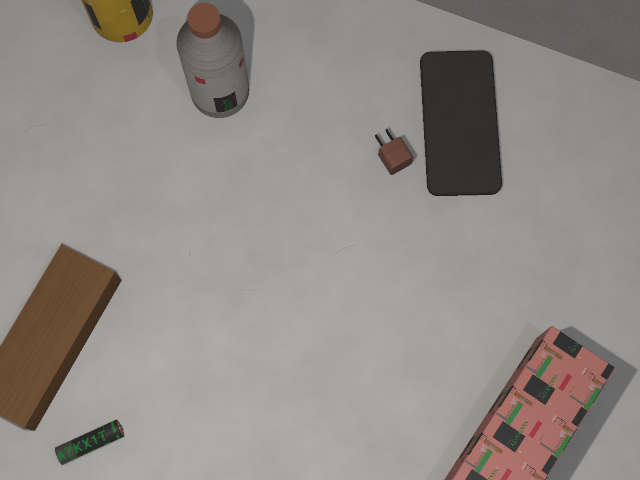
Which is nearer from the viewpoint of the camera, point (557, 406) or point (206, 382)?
point (557, 406)

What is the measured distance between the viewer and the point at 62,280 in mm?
1026

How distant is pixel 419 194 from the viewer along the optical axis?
1.092m

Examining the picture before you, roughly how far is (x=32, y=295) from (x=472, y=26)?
54.5 centimetres

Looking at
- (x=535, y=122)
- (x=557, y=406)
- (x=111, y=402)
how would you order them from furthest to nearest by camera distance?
(x=535, y=122) → (x=111, y=402) → (x=557, y=406)

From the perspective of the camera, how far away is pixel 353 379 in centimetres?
104.2

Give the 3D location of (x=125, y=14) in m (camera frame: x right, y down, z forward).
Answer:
(-0.200, -0.231, 1.073)

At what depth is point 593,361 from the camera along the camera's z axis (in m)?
0.974

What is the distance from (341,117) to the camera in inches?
43.82

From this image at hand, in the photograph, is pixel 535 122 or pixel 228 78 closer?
pixel 228 78

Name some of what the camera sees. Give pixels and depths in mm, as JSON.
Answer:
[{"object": "battery", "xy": [89, 442], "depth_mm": 1007}, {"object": "block", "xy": [51, 334], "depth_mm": 1013}]

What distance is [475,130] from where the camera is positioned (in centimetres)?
110.1

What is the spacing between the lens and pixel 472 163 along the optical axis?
1.092 meters

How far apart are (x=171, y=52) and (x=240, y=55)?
0.149 m

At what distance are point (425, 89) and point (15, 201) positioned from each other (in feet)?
1.464

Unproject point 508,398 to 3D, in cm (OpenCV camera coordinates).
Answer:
(17.4, 14.6, 96.4)

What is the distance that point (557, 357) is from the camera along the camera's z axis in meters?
0.974
